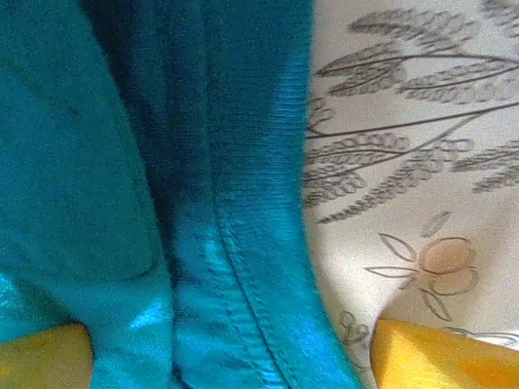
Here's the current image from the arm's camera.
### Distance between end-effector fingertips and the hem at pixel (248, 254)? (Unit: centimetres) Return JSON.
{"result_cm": 2.8}

